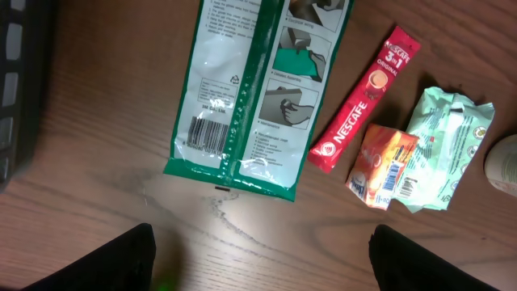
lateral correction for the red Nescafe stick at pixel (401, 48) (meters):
0.136 right
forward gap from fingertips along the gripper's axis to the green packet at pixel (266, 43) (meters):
0.184
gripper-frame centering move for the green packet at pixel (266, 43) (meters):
0.006 right, 0.051 up
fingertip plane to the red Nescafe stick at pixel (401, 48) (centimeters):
19.8
